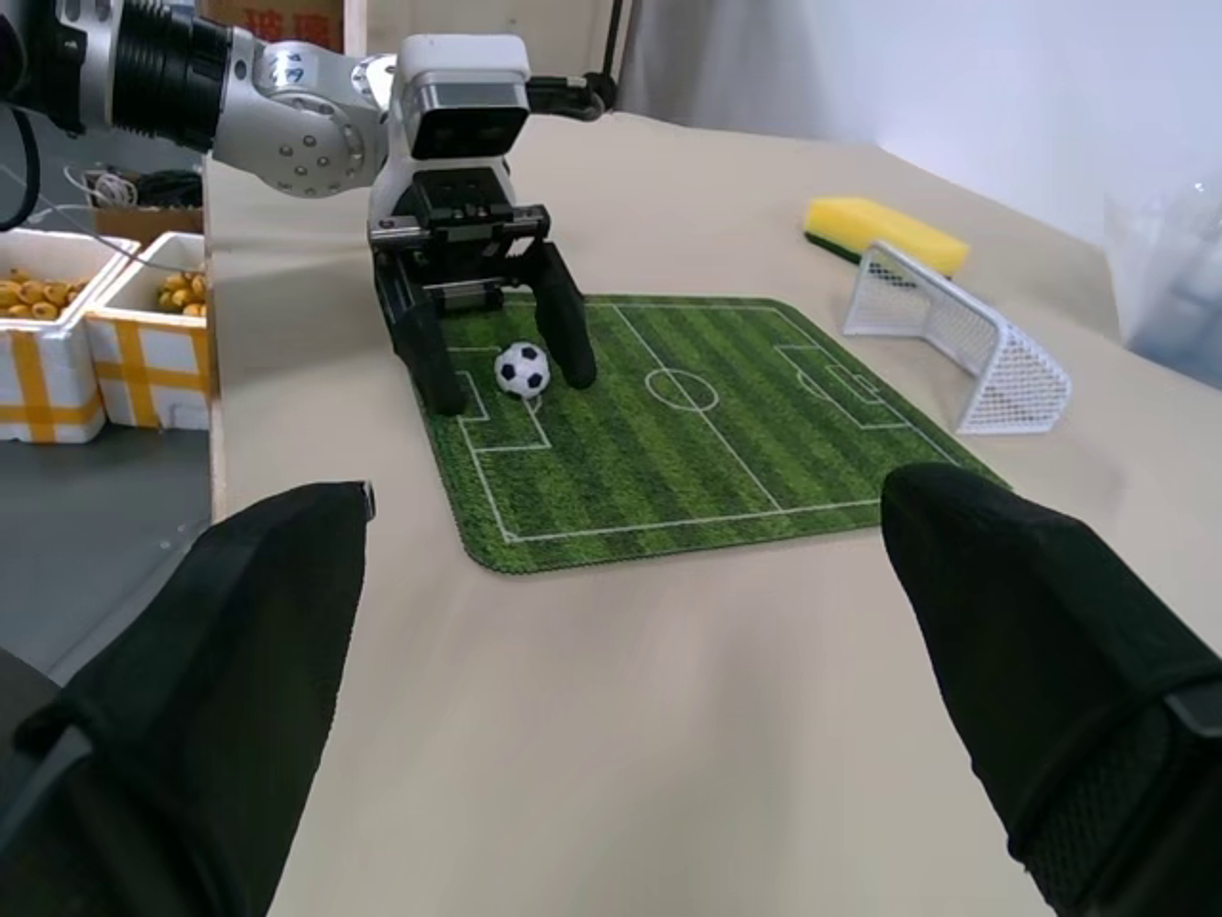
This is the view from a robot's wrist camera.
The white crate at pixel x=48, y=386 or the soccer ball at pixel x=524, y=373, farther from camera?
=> The white crate is farther.
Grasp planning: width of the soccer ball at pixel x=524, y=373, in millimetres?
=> About 22 millimetres.
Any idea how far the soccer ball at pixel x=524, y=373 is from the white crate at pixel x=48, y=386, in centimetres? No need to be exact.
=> Looks like 133 centimetres.
